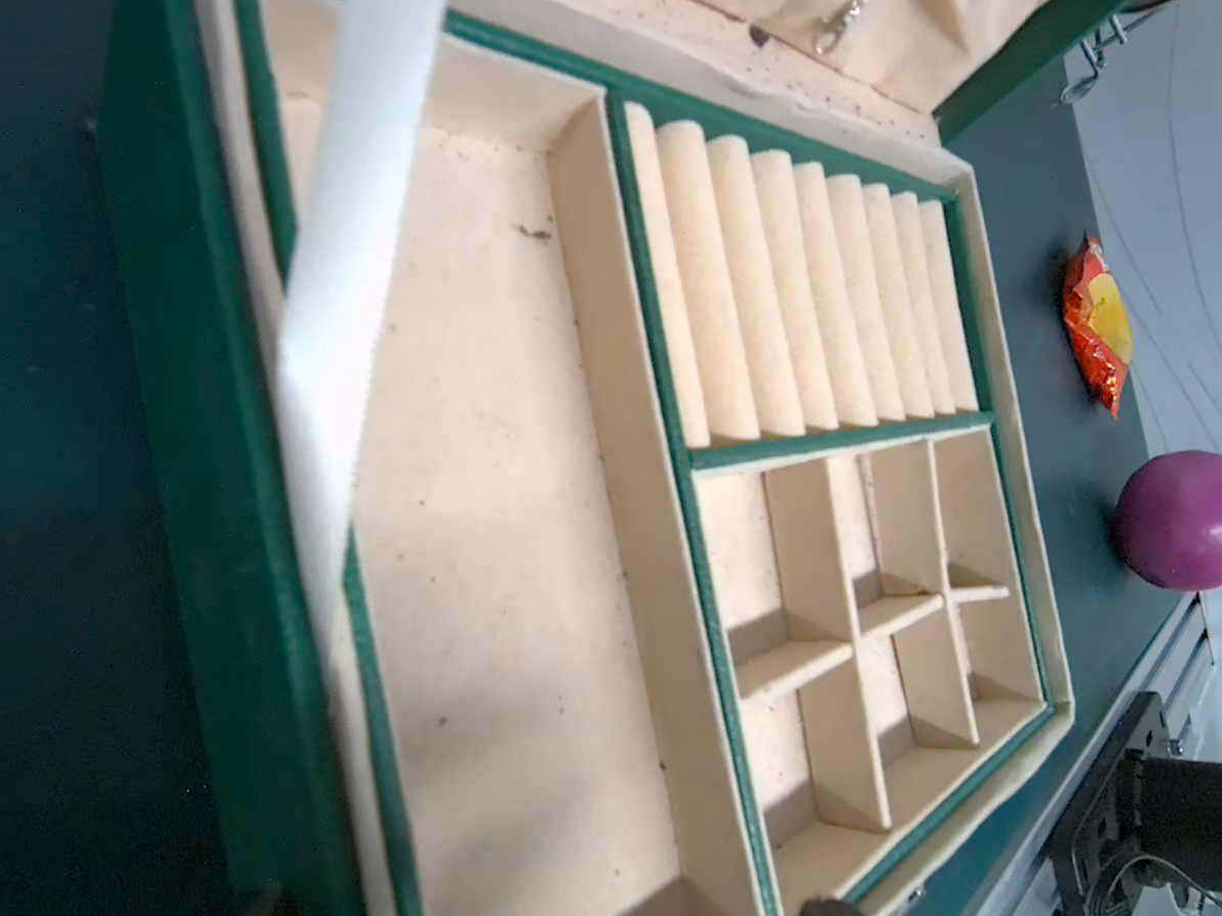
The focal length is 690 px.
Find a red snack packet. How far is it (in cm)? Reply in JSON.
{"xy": [1094, 302], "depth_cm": 44.8}
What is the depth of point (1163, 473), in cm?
42.9
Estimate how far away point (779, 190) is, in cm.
15.7
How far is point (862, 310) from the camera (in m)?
0.17
